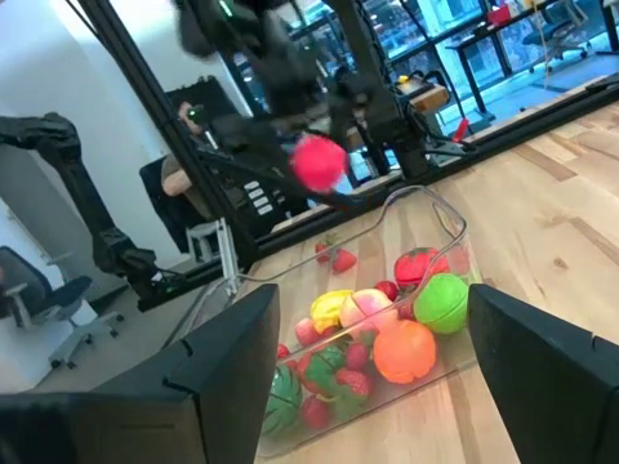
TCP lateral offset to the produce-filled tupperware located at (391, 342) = 1 inch right
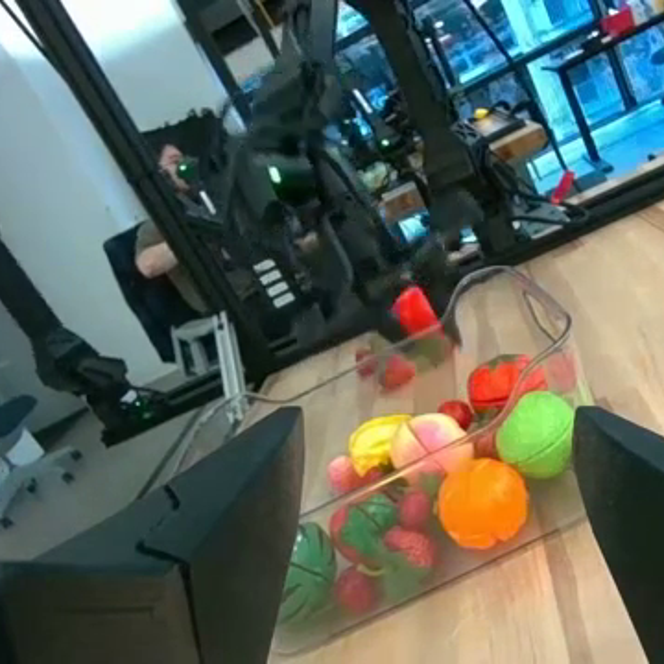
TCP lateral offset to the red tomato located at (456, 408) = 1 inch right
